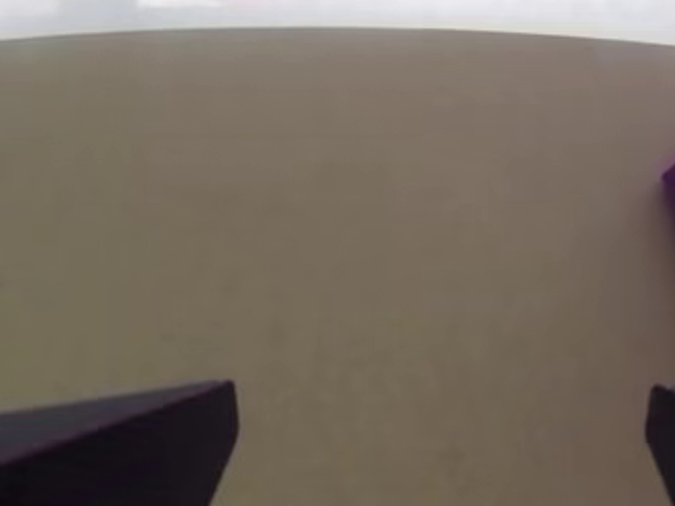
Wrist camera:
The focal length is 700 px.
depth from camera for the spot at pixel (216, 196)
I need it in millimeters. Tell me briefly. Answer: The camera is separated from the spot at pixel (216, 196) by 417 mm.
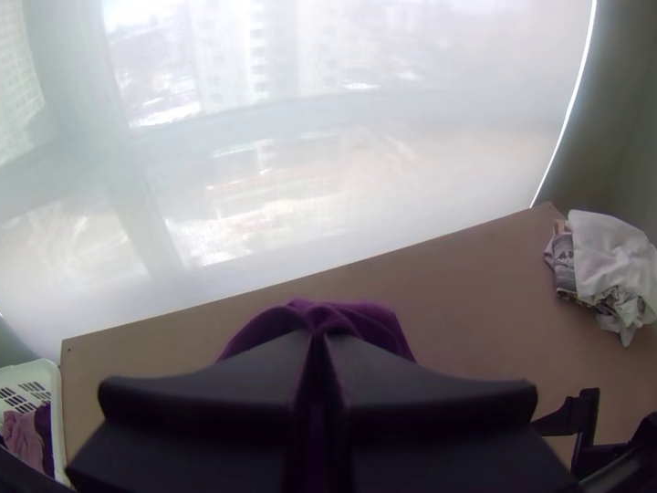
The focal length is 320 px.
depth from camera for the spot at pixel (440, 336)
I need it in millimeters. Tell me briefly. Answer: The camera is separated from the spot at pixel (440, 336) by 465 mm.
